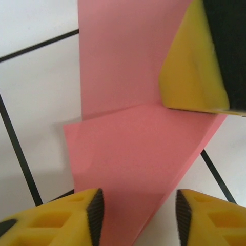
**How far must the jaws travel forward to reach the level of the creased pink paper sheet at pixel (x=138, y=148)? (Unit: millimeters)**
32 millimeters.

